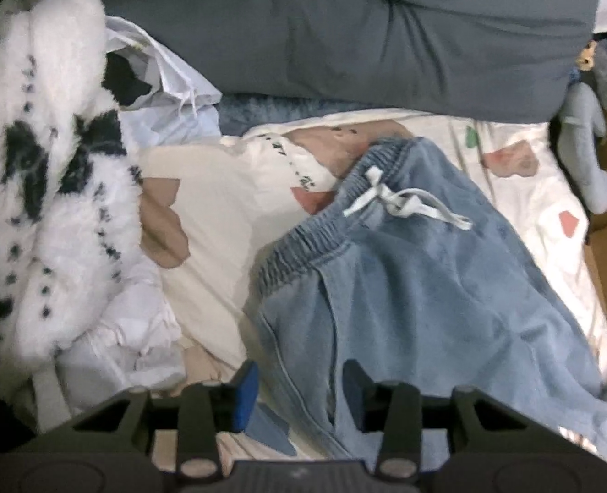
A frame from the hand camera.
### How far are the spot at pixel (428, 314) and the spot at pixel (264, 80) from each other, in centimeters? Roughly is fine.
36 cm.

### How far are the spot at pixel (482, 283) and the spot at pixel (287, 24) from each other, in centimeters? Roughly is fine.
42 cm.

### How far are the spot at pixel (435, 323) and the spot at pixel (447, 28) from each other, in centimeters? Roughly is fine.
43 cm.

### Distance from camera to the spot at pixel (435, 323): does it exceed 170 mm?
Yes.

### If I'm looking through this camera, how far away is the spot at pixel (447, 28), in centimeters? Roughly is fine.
40 cm.

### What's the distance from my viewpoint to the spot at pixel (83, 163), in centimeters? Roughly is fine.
20 cm.

